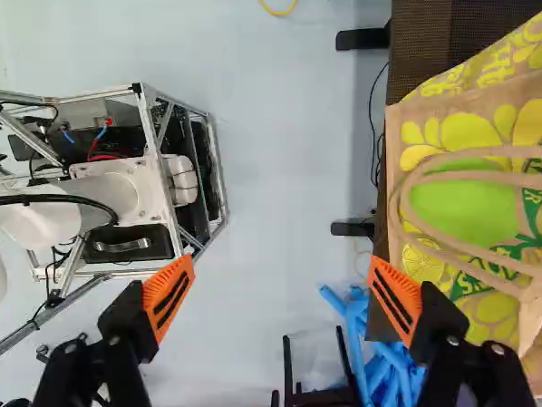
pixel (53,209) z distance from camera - 40.0cm
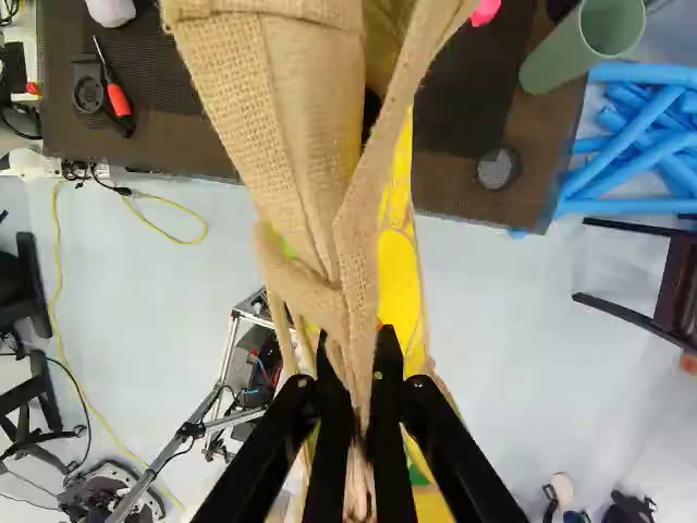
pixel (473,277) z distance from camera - 116.2cm
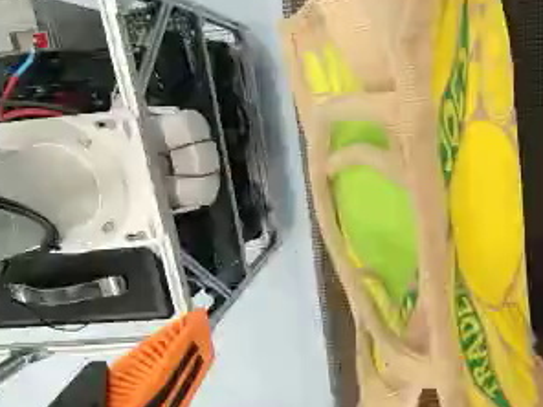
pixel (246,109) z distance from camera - 107.2cm
